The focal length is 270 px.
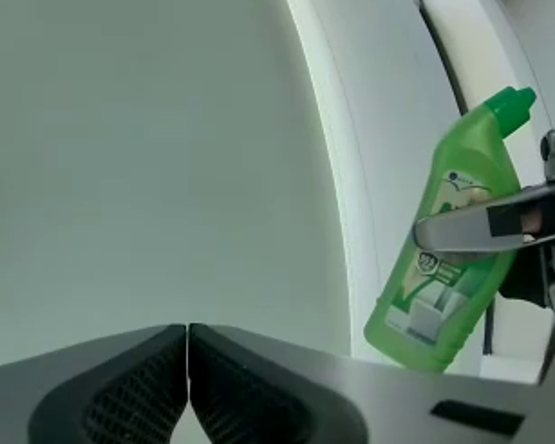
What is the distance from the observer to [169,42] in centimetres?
38.4

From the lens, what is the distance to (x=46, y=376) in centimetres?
5.1

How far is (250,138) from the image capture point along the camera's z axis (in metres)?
0.455

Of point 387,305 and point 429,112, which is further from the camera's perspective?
point 429,112

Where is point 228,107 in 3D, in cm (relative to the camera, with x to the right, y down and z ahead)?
(-7.6, -19.6, 43.6)

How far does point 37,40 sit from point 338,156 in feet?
1.914

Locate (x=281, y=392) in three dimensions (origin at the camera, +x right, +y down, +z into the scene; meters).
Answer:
(0.003, 0.045, 0.069)

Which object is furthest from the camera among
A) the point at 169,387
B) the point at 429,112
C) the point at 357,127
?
the point at 357,127

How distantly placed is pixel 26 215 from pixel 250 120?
1.283 ft

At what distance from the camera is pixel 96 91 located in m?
0.320

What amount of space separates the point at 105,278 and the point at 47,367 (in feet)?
1.055

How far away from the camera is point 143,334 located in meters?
0.089

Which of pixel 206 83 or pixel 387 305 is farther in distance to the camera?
pixel 206 83

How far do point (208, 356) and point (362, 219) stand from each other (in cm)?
47.4

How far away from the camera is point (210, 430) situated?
94 mm

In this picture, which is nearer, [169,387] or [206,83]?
[169,387]

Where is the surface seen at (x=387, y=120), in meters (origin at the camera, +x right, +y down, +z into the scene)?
(0.193, -0.166, 0.456)

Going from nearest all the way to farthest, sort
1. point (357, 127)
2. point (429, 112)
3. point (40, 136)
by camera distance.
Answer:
point (40, 136)
point (429, 112)
point (357, 127)

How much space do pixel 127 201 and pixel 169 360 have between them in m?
0.318

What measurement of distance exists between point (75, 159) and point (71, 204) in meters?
0.067

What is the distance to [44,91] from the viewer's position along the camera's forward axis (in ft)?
0.903

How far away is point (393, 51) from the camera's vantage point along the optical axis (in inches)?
16.51

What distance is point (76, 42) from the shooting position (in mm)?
299
